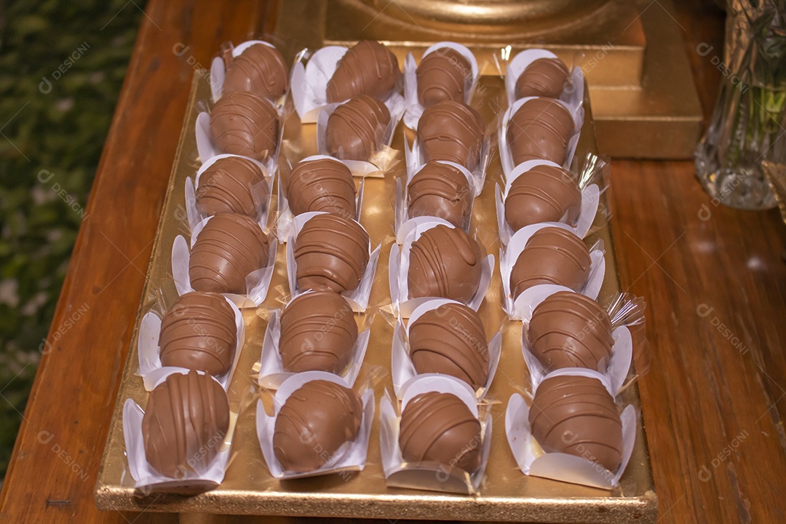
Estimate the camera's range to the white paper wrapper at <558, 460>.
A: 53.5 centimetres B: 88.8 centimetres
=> A
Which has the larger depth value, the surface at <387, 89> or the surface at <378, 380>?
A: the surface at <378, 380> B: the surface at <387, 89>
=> B
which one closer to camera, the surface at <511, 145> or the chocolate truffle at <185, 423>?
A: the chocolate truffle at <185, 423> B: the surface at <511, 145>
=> A
